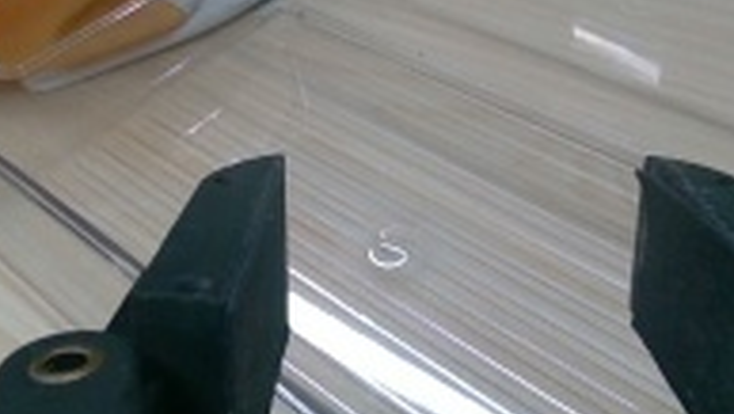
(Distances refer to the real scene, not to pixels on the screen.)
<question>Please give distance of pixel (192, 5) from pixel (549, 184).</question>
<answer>About 162 millimeters, straight-line.</answer>
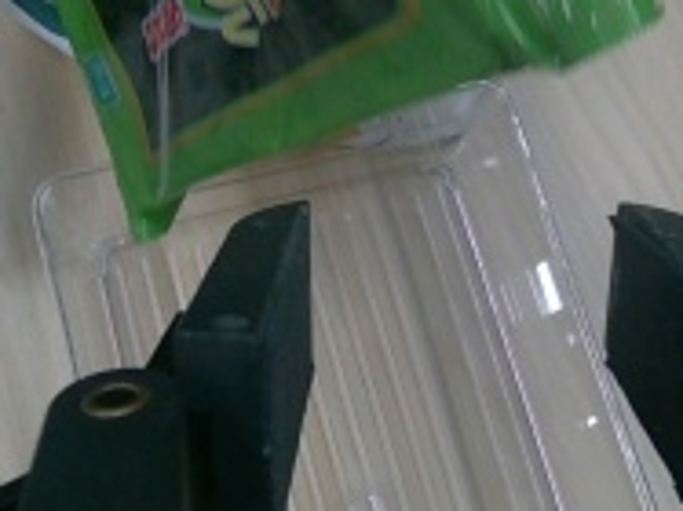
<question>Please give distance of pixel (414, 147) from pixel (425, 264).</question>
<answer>About 51 millimeters, straight-line.</answer>
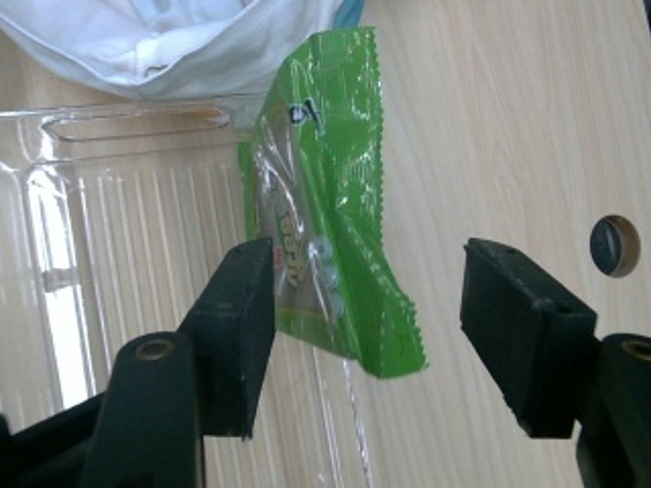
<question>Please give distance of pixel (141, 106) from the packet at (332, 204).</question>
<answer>About 176 millimeters, straight-line.</answer>
